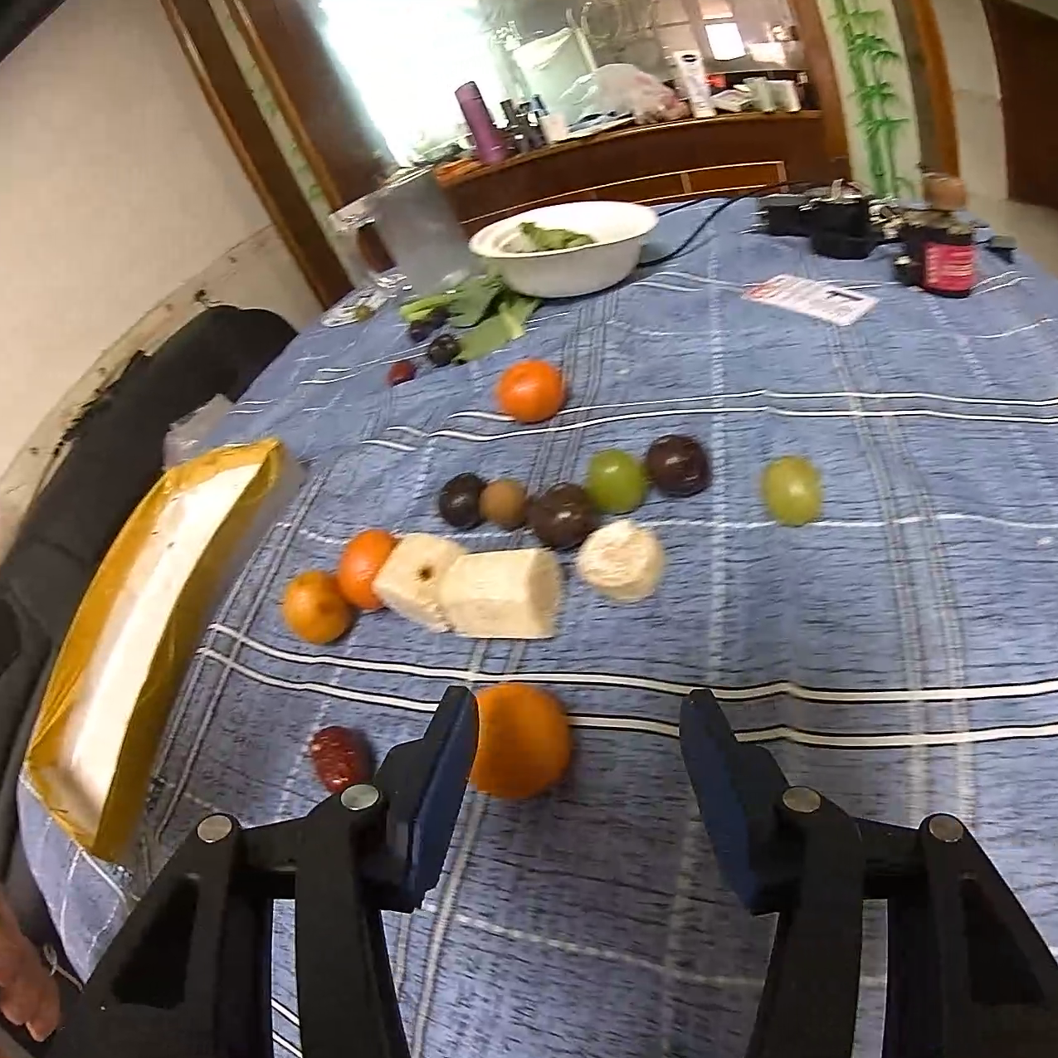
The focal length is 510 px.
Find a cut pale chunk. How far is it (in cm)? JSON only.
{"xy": [493, 595], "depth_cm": 16.8}
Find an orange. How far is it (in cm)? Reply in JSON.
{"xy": [521, 760], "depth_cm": 13.3}
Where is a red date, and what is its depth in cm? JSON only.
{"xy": [341, 756], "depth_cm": 16.1}
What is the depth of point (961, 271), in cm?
23.1
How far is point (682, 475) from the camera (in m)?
0.195
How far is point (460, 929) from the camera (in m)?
0.124
